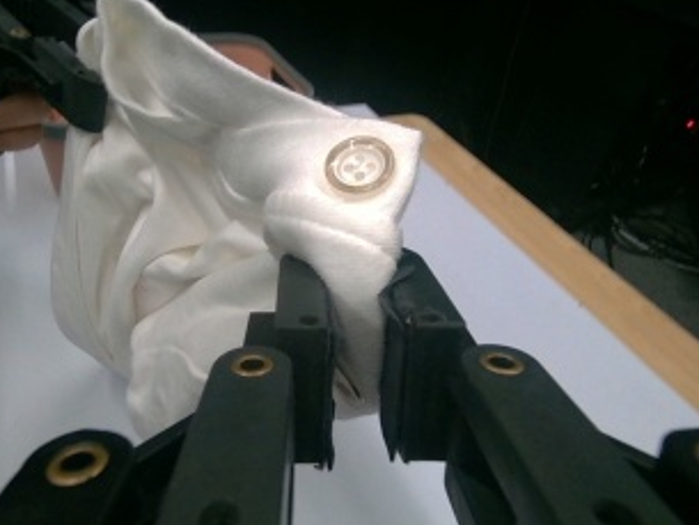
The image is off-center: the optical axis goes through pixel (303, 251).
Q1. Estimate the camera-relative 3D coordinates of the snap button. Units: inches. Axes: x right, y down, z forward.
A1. (0.4, -0.8, 4.0)

